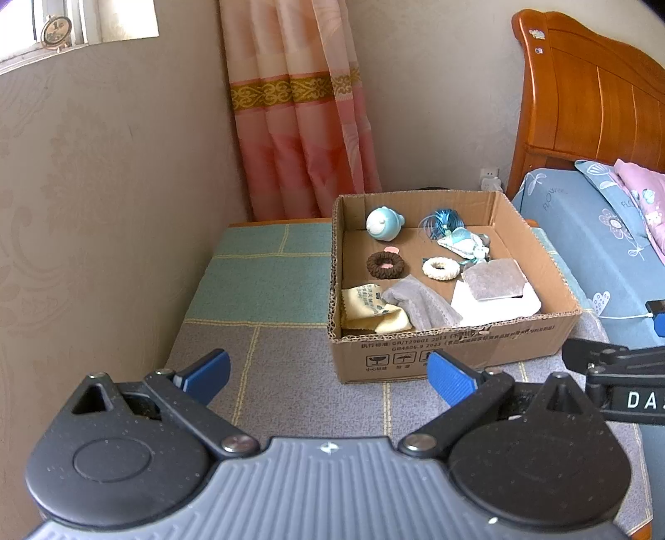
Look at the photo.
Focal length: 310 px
1. At what distance from the camera does the brown scrunchie at x=385, y=264 appear?
about 39.7 centimetres
2. Camera-wise, the yellow cloth at x=370, y=308 or the white scrunchie at x=441, y=268, which is closer?
the yellow cloth
3. Could you figure out which of the blue tassel sachet at x=457, y=239 and the pink curtain at x=299, y=125 is farther away?
the pink curtain
4. Please determine whether the round blue plush toy at x=385, y=224 is closer to the camera than the grey cloth at x=420, y=305. Yes or no?
no
5. Camera distance of point x=556, y=380?
about 7.8 centimetres
6. I'd like the distance from the camera to point x=202, y=278.
about 43.4 centimetres
7. Roughly how far is the pink curtain at x=299, y=125 from the round blue plush toy at x=385, y=224 in the actual scene?
about 39.0 centimetres
